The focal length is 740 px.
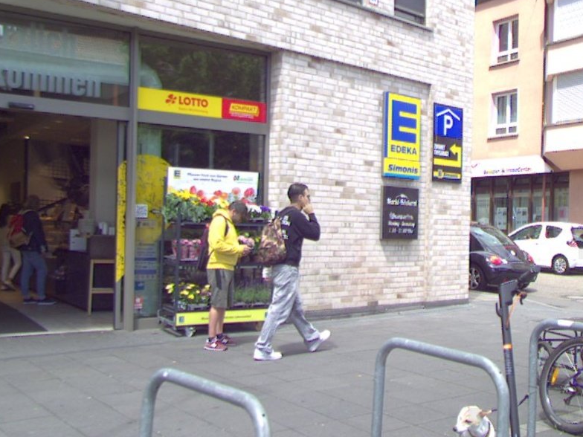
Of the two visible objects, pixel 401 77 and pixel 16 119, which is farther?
pixel 16 119

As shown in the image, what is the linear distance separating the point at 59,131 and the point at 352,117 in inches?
276

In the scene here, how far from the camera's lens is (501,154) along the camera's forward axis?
2807 centimetres

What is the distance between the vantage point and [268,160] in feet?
33.7

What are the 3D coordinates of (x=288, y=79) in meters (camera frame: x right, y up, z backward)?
(-0.03, 1.83, -10.14)

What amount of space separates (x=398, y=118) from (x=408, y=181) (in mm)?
1013

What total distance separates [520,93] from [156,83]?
19222 mm

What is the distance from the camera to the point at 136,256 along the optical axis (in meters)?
9.33

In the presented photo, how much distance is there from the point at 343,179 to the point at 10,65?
15.3 ft

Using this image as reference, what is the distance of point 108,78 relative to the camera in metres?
9.39

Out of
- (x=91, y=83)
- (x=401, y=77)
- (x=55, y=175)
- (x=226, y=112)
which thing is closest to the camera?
(x=91, y=83)

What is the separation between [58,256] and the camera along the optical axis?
41.6 ft

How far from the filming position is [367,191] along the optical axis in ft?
36.6

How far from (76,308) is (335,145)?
455 cm

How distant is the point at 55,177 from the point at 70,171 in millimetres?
352

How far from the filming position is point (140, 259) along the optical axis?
9373 millimetres

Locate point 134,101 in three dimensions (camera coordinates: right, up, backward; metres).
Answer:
(-1.91, 1.38, -9.23)

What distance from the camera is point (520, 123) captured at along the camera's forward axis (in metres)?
27.3

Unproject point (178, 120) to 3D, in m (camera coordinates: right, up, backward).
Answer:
(-1.42, 1.20, -9.57)

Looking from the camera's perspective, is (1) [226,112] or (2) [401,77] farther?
(2) [401,77]

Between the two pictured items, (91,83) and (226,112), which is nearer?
(91,83)

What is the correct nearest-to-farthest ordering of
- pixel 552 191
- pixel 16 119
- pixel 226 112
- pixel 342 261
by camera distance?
pixel 226 112 → pixel 342 261 → pixel 16 119 → pixel 552 191

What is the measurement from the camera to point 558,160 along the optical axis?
25131 mm
